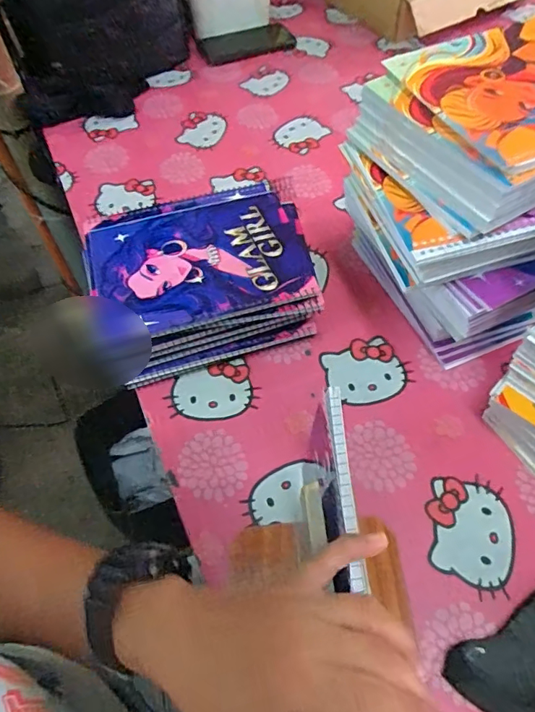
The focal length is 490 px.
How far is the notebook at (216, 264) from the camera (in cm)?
48.1
